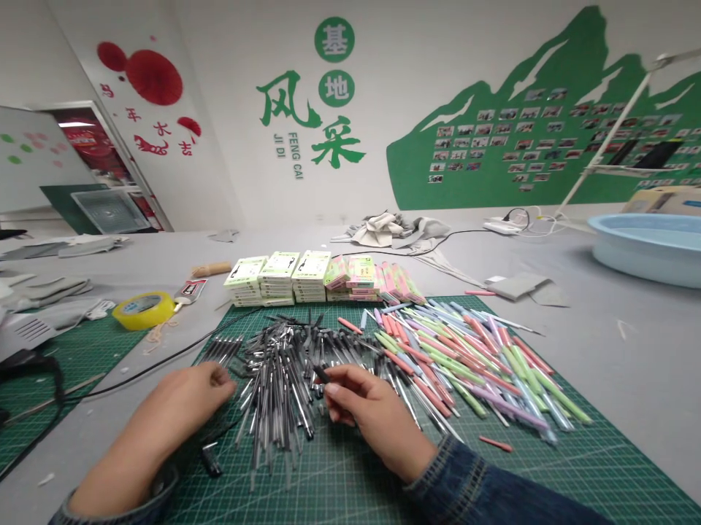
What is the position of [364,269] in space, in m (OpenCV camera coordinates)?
(0.033, 0.022, 0.567)

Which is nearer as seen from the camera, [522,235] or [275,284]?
[275,284]

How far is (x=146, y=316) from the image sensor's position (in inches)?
19.54

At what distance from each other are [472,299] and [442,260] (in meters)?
0.239

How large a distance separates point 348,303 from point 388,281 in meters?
0.125

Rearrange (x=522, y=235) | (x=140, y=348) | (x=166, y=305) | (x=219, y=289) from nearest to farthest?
1. (x=140, y=348)
2. (x=166, y=305)
3. (x=219, y=289)
4. (x=522, y=235)

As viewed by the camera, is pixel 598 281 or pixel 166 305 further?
pixel 598 281

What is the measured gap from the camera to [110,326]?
51.1 cm

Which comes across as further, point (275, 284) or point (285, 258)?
point (285, 258)

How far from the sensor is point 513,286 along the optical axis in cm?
61.7

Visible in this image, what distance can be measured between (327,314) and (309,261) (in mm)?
181

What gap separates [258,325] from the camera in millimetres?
493

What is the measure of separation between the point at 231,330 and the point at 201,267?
1.248ft

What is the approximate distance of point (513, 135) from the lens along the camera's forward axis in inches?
105.93

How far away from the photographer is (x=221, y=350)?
42.0 centimetres

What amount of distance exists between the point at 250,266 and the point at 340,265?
23.3 centimetres

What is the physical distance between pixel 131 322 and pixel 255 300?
0.938 ft

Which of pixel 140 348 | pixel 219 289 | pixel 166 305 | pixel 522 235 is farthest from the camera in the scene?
pixel 522 235

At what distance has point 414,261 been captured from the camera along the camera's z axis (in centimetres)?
75.8

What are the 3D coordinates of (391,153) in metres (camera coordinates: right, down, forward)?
(0.493, -1.735, 2.771)

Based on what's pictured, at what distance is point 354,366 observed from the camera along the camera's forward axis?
0.942ft

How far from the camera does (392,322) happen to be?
0.485 meters

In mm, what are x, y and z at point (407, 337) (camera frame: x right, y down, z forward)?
(108, 189, 444)
